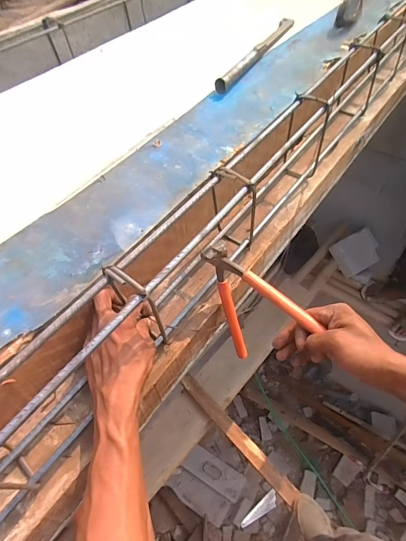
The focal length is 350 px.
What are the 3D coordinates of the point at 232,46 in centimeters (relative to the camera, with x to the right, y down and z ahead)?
(7.1, -54.1, 85.5)

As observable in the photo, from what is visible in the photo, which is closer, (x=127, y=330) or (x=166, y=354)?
(x=127, y=330)

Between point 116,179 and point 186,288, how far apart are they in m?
0.209

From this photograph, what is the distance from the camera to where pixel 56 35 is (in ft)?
2.792

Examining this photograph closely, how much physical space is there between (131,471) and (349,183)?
5.899 ft

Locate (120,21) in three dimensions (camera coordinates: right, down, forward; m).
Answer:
(-0.225, -0.679, 0.965)

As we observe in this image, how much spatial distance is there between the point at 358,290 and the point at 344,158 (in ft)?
3.681

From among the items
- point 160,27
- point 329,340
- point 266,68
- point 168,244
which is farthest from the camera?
point 160,27

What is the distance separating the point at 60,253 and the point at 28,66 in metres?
0.625

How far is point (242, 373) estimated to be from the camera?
1652 millimetres

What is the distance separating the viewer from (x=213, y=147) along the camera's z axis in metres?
0.624

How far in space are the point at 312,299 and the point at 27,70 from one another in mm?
1497

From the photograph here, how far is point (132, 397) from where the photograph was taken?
39.8 cm

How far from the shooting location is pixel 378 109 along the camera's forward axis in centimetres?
84.2

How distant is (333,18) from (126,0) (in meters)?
0.542

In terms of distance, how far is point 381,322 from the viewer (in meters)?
1.751

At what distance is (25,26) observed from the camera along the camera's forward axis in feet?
2.609

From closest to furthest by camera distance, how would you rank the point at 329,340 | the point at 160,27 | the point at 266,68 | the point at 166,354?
1. the point at 329,340
2. the point at 166,354
3. the point at 266,68
4. the point at 160,27

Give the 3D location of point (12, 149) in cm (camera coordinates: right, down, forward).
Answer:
(-40.3, -25.7, 74.9)

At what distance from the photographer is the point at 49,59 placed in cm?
86.9

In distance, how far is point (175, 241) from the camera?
56.8 centimetres

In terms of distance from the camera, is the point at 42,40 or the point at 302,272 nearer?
the point at 42,40

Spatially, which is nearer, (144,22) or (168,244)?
(168,244)
